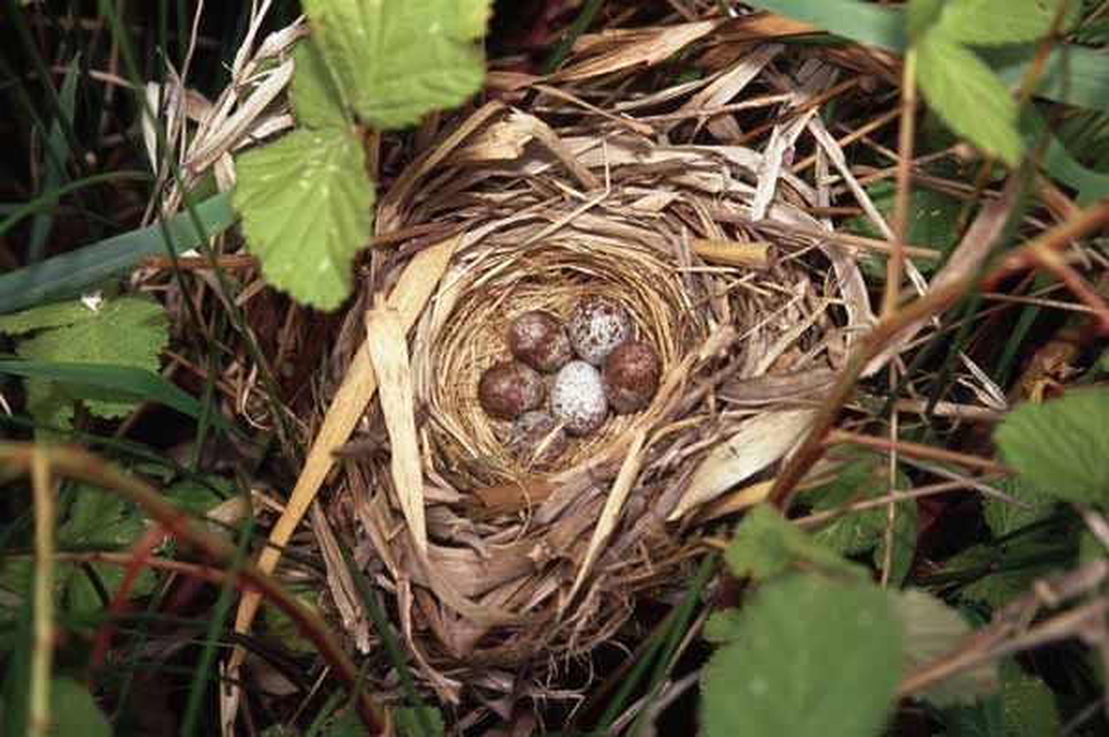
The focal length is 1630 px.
Between the speckled egg near [579, 398] and the trifoliate leaf near [305, 211], the one that lies farther from the camera is the speckled egg.
Looking through the camera, the thin stick near [902, 185] is about 33.2 cm away.
Looking through the camera, the spot at pixel [679, 215] is about 43.5 cm away.
Measured from the camera, the spot at pixel [501, 386] sits behind the spot at pixel [638, 523] by 9.0 cm.
From the viewpoint of this photo, the spot at pixel [315, 333] is 41.9 cm away.
